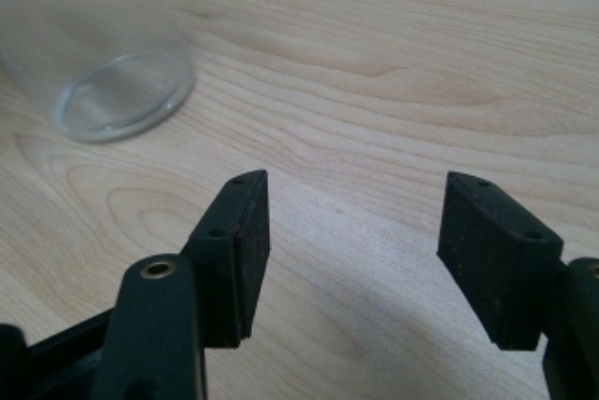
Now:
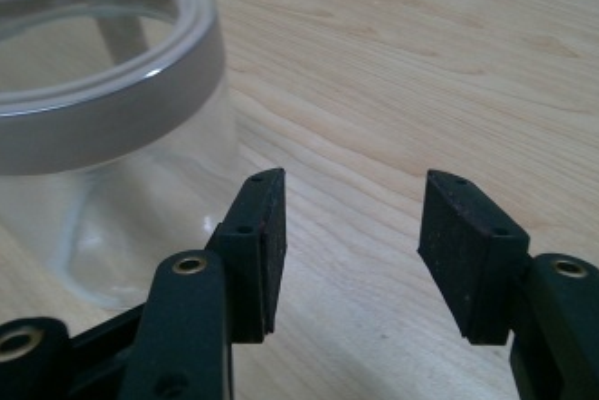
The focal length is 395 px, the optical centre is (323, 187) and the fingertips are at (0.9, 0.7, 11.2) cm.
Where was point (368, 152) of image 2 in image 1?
[325, 63]
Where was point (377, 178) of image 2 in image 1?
[334, 82]
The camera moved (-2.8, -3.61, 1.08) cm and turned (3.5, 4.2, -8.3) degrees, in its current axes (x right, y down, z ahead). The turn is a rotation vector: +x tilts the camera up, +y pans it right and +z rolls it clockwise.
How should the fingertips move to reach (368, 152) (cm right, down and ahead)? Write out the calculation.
Same point in image 1: (325, 63)
Lens distortion: small
Corrected for the turn = (325, 63) rotated by (-3.5, -4.2, 8.3) degrees = (312, 88)
Parallax in y = 88 - 152 = -64 px
Pixels from centre = 88 - 187 = -99 px
Depth = (focal length * move down - pixels from centre * move ahead) / parallax = (395 * (-3.61) - (-99) * 1.08) / (-64) = (-1425.95 - (-106.92)) / (-64) = -1319.03 / (-64) = 20.6 cm
Right of the camera = (x - centre x) * depth / focal length = (368 - 323) * 20.6 / 395 = 2.3 cm
Down from the camera = (y - centre y) * depth / focal length = (152 - 187) * 20.6 / 395 = -1.8 cm
Offset = (right, down, depth) - fingertips = (2.3, -1.8, 20.6) - (0.9, 0.7, 11.2) = (1.4, -2.5, 9.4) cm
Would the fingertips close on that exact spot? no
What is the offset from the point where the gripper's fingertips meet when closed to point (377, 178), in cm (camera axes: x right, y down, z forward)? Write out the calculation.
Same point in image 1: (334, 82)
Lens distortion: small
Corrected for the turn = (334, 82) rotated by (-3.5, -4.2, 8.3) degrees = (318, 108)
Parallax in y = 108 - 178 = -70 px
Pixels from centre = 108 - 187 = -79 px
Depth = (focal length * move down - pixels from centre * move ahead) / parallax = (395 * (-3.61) - (-79) * 1.08) / (-70) = (-1425.95 - (-85.32)) / (-70) = -1340.63 / (-70) = 19.2 cm
Right of the camera = (x - centre x) * depth / focal length = (377 - 323) * 19.2 / 395 = 2.6 cm
Down from the camera = (y - centre y) * depth / focal length = (178 - 187) * 19.2 / 395 = -0.4 cm
Offset = (right, down, depth) - fingertips = (2.6, -0.4, 19.2) - (0.9, 0.7, 11.2) = (1.7, -1.1, 8.0) cm
Would the fingertips close on that exact spot? no
